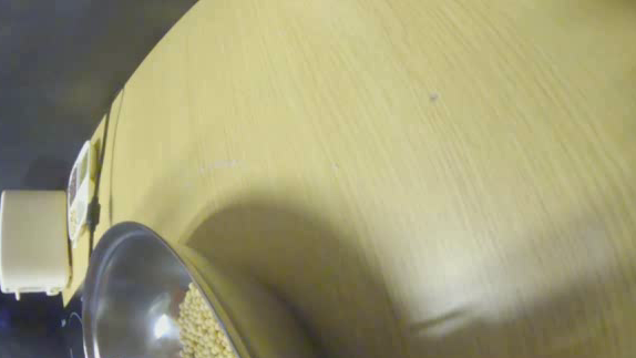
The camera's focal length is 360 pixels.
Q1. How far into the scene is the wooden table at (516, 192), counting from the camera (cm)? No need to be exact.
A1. 13 cm

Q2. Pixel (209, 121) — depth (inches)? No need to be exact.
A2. 12 in

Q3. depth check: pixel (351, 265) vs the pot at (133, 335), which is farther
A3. the pot at (133, 335)

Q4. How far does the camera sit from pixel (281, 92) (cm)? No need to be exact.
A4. 24 cm

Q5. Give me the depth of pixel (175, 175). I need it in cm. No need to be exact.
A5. 32 cm

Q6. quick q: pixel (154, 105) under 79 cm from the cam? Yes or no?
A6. yes

